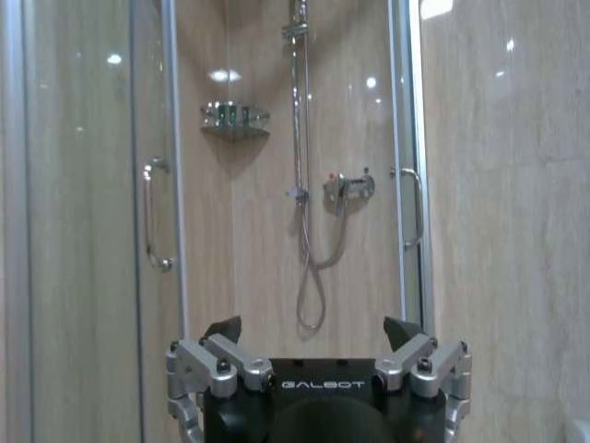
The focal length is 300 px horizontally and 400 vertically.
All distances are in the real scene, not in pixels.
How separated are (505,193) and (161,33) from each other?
1.106m

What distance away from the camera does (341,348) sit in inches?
49.20

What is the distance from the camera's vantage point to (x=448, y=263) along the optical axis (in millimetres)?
1104

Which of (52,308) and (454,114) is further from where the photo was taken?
(454,114)

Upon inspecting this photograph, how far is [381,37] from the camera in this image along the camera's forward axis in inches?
46.26

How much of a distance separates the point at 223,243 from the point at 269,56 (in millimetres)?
682

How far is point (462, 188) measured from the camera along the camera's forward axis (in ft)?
3.562

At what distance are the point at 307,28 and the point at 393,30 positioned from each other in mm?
642

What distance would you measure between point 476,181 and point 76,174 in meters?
1.254

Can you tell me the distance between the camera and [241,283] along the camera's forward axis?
4.699 feet

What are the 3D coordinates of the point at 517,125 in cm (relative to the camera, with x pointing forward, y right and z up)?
(101.8, 75.8, 26.3)

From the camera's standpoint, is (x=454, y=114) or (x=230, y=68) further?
(x=230, y=68)

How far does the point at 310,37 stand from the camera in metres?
1.304

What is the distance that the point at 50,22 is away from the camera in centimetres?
72.4

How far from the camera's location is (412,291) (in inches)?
30.06

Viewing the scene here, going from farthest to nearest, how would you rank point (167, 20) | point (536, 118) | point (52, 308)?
point (536, 118) → point (52, 308) → point (167, 20)

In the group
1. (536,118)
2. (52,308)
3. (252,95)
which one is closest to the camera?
(52,308)

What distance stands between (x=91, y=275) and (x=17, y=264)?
15.7 centimetres

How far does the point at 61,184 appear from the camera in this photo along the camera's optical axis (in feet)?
2.413

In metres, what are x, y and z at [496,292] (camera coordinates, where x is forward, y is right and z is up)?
(1.044, 0.702, -0.172)

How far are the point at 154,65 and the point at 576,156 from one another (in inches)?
48.81

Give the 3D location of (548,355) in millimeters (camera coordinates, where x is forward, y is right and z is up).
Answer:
(985, 835, -321)
